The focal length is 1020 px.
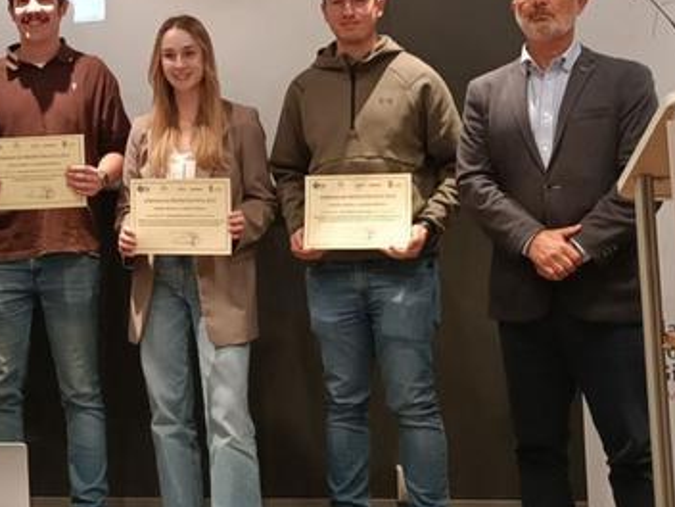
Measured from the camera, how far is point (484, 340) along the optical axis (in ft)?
12.5

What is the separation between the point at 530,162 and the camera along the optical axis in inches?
111

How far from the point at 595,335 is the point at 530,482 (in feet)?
1.54

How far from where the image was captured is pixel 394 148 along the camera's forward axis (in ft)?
10.2

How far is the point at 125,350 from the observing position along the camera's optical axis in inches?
146

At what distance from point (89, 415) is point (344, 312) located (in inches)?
35.5

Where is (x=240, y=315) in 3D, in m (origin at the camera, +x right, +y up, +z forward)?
(-0.29, -0.19, 3.07)

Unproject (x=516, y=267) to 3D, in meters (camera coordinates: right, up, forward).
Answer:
(0.47, -0.03, 2.81)

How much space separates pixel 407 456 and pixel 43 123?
1536mm

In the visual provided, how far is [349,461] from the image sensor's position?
124 inches

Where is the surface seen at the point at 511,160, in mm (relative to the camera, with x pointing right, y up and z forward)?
(473, 259, 2861)

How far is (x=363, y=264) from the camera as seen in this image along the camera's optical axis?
3.05 m

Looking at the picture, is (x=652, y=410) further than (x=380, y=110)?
No

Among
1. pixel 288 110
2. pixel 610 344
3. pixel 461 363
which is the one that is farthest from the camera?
pixel 461 363

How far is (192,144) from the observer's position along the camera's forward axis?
3096mm

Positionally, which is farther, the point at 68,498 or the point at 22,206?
the point at 68,498

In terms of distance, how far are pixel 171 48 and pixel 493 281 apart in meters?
1.18

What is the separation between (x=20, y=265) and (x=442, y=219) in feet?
4.34

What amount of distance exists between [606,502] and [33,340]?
203 centimetres

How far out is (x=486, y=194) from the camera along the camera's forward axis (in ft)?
9.32

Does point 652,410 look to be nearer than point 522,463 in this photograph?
Yes

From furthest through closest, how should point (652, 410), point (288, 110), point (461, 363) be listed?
1. point (461, 363)
2. point (288, 110)
3. point (652, 410)

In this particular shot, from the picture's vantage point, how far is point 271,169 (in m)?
3.29
